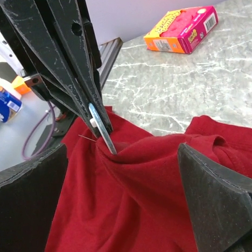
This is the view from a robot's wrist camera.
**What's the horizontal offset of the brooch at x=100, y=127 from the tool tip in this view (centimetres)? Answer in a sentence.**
Compared with the fingertips, the brooch at x=100, y=127 sits off to the side by 1.6cm to the left.

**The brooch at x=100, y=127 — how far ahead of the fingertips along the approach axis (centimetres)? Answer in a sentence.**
The remaining forward travel before the fingers are even with the brooch at x=100, y=127 is 1.5cm.

